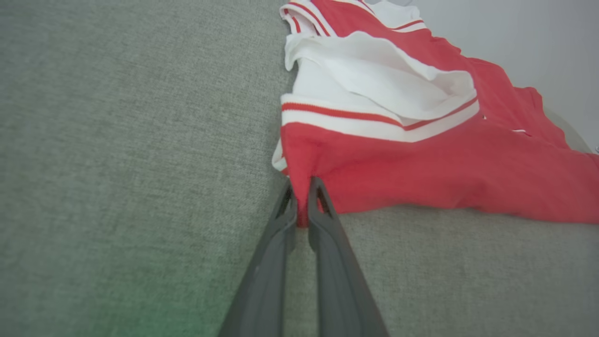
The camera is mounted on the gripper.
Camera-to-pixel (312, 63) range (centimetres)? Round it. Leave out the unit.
14
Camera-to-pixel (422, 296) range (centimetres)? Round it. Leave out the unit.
12
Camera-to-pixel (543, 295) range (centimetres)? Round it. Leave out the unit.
15
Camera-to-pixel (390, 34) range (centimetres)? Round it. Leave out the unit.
20
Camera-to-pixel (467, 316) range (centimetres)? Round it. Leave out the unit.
13
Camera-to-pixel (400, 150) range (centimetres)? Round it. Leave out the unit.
13
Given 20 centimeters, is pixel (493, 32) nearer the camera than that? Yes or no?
no
